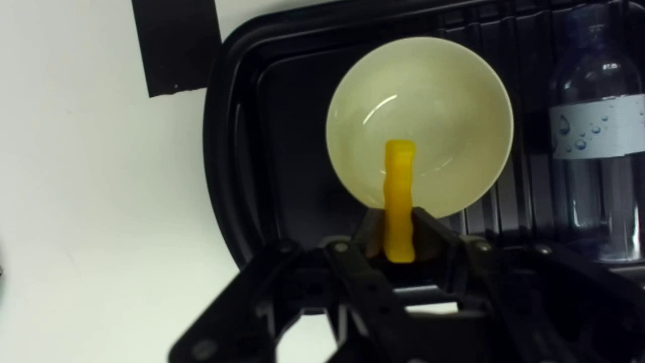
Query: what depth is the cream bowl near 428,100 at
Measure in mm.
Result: I'd say 196 mm.
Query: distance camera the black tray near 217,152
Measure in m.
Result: I'd estimate 0.188 m.
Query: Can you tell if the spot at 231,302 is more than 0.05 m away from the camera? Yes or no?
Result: yes
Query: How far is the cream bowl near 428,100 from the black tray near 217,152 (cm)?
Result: Around 11.3 cm, point to point.
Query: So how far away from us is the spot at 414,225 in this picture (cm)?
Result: Around 15.4 cm.
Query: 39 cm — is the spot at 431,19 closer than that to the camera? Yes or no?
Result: yes
